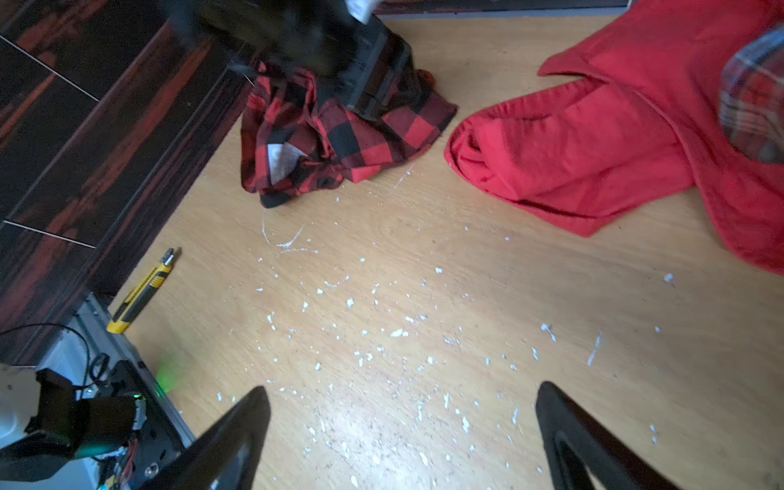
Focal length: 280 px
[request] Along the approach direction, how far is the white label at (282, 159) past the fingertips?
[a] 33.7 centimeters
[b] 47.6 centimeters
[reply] [a]
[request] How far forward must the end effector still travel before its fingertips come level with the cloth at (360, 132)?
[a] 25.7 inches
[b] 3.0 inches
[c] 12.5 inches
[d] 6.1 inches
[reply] [c]
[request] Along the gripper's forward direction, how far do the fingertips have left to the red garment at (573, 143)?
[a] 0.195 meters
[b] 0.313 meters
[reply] [a]
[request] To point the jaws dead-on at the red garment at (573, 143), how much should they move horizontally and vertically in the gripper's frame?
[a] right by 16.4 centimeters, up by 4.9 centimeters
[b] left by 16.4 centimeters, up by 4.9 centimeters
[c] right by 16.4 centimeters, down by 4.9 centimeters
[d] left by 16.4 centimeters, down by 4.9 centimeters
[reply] [a]
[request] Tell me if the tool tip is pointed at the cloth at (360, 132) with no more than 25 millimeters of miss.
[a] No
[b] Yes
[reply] [a]
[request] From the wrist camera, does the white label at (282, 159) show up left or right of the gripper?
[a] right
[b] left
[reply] [b]
